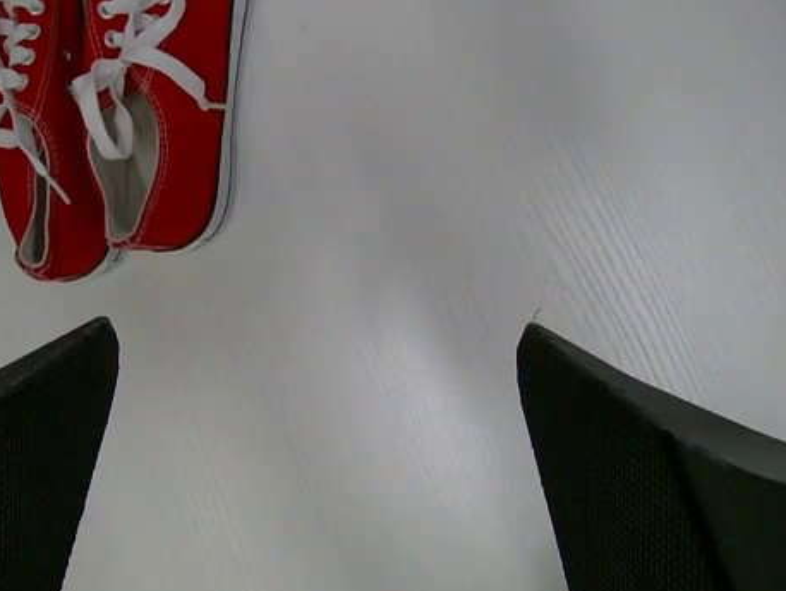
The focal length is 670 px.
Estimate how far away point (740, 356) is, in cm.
35.0
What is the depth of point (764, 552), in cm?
6.3
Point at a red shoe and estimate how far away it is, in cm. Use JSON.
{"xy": [155, 91], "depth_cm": 34.1}
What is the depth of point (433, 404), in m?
0.380
